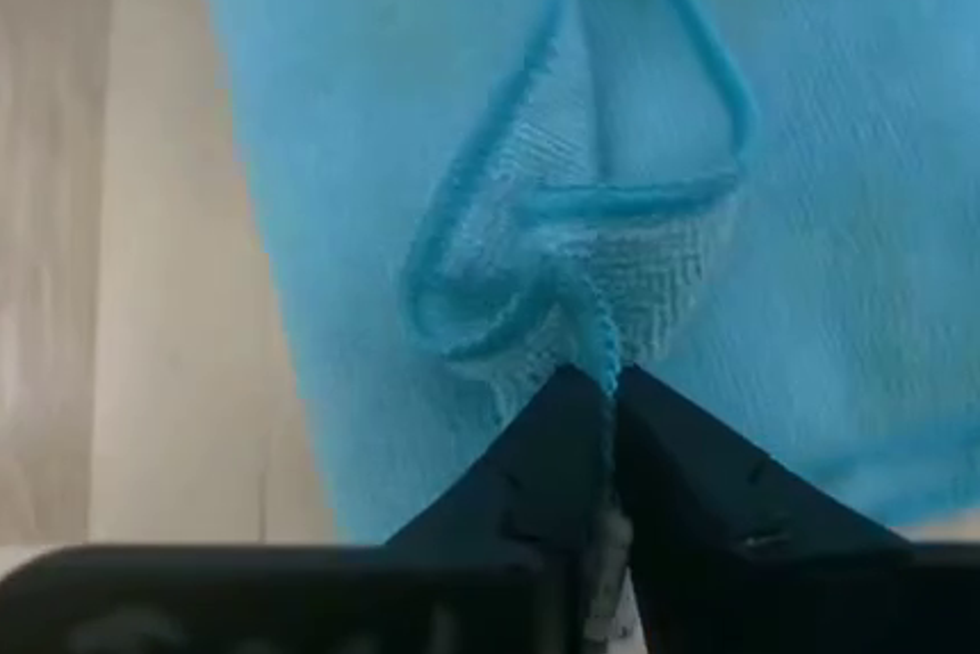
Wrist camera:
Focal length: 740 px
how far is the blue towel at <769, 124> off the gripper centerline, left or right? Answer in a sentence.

The side-to-side move that centers the gripper on the blue towel at <769, 124> is 4.2 centimetres right.

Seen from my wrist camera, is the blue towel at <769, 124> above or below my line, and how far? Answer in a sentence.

In the wrist camera image, the vertical offset of the blue towel at <769, 124> from the gripper's pointing line is 2.8 centimetres up.

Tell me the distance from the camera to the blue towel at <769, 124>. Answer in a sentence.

Along the camera's viewing axis, the blue towel at <769, 124> is 16.0 centimetres out.

